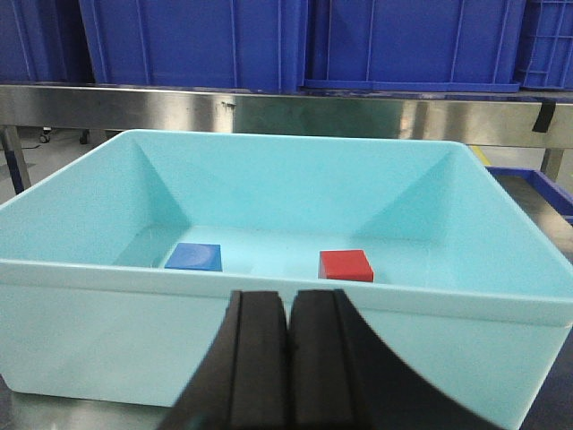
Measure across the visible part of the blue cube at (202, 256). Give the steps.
Actual span ≈ 3.7 cm
Endpoints: (171, 255), (221, 258)
Apparent span = sqrt((221 - 171)^2 + (258 - 255)^2) = 50 px
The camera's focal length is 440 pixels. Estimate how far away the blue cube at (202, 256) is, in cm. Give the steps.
Distance from the camera = focal length * actual span / apparent span = 440 * 3.7 / 50 = 32.6 cm
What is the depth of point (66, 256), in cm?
32.7
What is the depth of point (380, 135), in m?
0.572
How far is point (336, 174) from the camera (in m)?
0.406
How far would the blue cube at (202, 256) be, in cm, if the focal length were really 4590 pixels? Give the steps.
Distance from the camera = focal length * actual span / apparent span = 4590 * 3.7 / 50 = 339.7 cm
